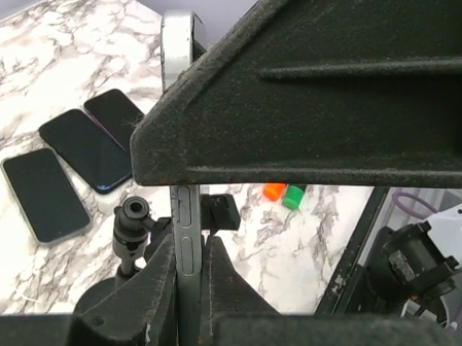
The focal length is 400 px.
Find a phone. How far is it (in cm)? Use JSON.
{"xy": [52, 209], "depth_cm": 53.0}
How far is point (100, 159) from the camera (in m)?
0.589
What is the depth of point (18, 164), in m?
0.556
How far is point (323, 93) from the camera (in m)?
0.085
